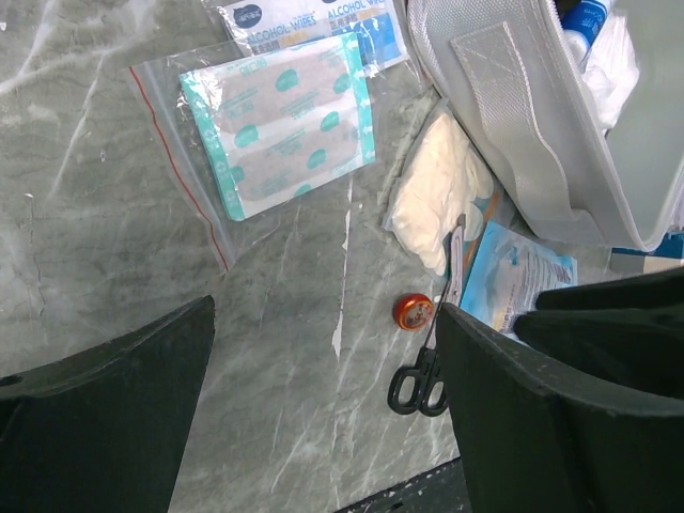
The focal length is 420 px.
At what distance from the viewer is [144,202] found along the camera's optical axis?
17.6 cm

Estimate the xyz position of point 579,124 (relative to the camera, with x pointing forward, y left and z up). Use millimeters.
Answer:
(228, -132, 74)

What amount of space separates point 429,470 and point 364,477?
0.07 meters

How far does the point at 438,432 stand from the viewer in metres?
0.32

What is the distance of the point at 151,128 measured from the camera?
0.17 meters

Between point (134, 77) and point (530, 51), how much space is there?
0.603 ft

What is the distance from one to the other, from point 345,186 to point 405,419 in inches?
6.65

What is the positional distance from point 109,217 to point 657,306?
0.26 metres

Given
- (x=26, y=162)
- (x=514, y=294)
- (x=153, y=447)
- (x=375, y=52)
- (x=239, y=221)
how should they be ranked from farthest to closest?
(x=514, y=294), (x=375, y=52), (x=239, y=221), (x=26, y=162), (x=153, y=447)

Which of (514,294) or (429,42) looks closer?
(429,42)

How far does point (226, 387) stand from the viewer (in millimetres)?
209

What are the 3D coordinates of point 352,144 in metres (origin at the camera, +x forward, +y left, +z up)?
(0.219, -0.006, 0.060)

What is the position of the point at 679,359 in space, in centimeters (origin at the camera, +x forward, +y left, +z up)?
(17.5, -14.3, -4.2)

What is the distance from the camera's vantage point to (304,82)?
0.19 metres

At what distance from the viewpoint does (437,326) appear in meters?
0.15

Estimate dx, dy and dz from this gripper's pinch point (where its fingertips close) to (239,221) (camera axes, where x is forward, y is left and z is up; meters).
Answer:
(0.050, 0.042, 0.036)

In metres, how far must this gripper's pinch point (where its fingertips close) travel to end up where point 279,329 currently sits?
0.08

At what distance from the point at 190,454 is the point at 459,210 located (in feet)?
0.72

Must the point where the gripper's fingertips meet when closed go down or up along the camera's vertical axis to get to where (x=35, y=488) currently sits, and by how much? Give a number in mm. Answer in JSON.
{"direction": "down", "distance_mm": 19}

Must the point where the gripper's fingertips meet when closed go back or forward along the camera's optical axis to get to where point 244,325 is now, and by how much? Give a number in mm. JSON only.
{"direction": "forward", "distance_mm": 62}

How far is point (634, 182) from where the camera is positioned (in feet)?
1.15

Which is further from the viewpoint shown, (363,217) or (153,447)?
(363,217)

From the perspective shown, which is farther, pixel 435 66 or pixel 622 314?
pixel 435 66

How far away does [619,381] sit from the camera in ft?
0.64

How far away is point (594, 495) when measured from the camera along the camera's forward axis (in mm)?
60

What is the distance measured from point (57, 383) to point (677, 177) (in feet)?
1.37

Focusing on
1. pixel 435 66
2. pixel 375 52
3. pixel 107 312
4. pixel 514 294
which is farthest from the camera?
pixel 514 294
